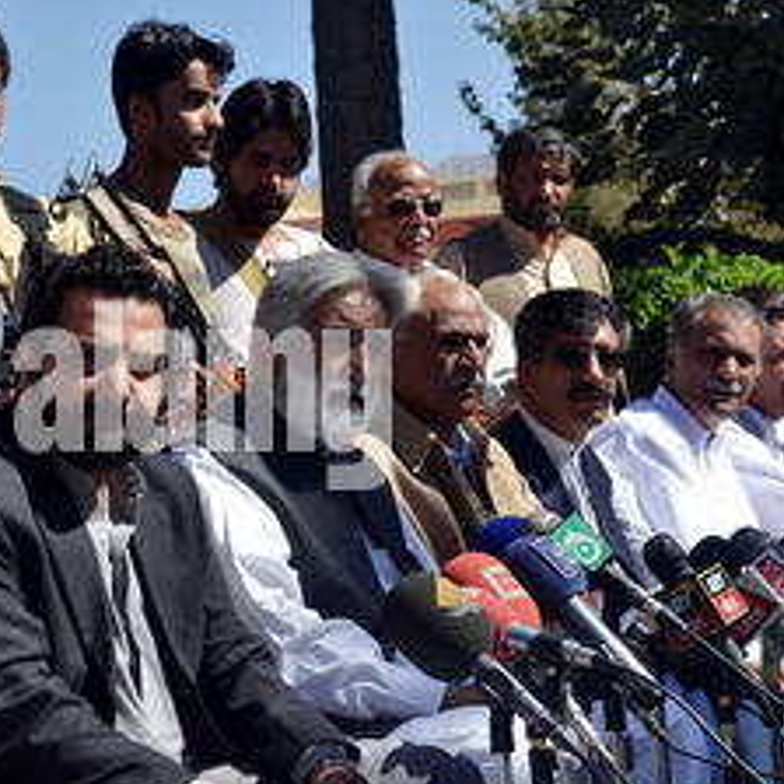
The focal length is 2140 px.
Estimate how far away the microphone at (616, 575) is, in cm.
381.2
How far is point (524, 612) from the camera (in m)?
3.949
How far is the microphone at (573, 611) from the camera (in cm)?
379.5
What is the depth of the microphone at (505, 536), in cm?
419.5
